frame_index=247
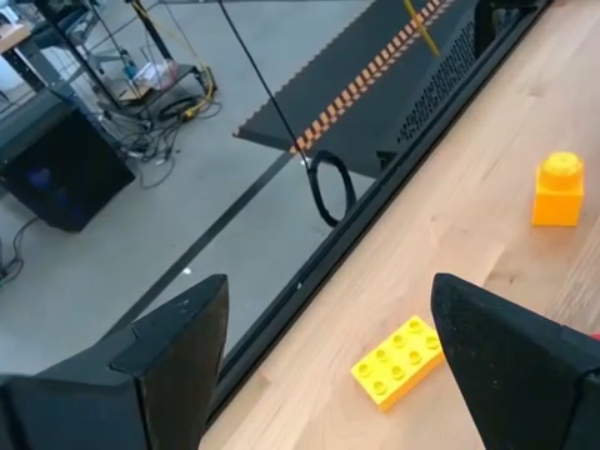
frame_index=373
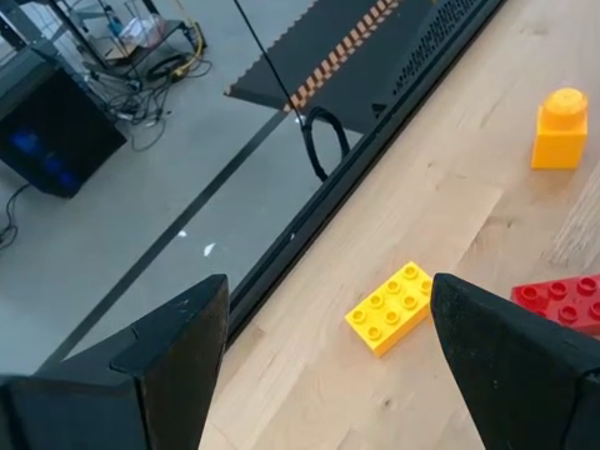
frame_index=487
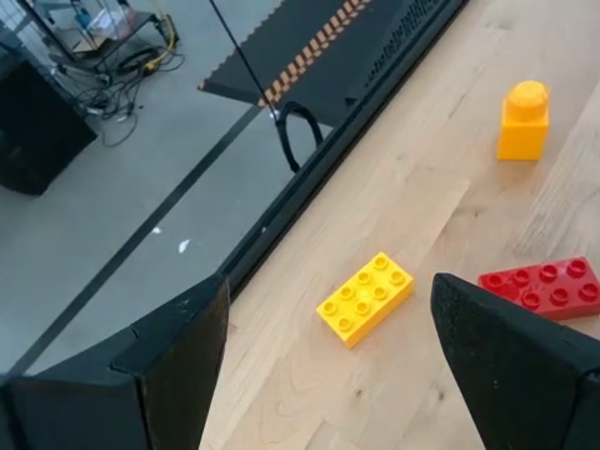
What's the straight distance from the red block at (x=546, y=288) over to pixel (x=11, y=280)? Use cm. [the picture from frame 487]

It's about 201.0 centimetres.

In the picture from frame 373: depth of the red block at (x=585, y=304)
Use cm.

Looks like 24.0 centimetres.

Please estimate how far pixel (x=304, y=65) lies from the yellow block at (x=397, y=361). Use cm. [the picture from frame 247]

Best guess: 242.3 centimetres.

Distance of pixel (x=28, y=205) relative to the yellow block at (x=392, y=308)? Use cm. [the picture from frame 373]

Around 241.3 centimetres.

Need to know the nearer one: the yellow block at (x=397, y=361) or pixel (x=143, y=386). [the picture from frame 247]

The closer one is pixel (x=143, y=386).

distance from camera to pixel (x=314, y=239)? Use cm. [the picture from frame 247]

I'd estimate 151.2 centimetres.

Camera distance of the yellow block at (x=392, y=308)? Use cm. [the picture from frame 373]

Roughly 27.8 centimetres.

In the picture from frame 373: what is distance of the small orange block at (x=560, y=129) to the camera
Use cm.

Approximately 29.0 centimetres.

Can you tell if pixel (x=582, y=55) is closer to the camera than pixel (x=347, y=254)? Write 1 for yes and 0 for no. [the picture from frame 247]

0

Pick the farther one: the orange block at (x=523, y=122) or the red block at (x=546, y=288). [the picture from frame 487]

It's the orange block.

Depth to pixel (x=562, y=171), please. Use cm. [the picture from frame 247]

Roughly 29.4 centimetres.

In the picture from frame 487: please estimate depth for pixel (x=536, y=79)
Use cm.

Close to 36.8 centimetres.

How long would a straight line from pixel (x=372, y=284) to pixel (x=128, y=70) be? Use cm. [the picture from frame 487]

roughly 250.3 centimetres

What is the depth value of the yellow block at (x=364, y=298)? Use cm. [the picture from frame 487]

The depth is 28.0 centimetres.

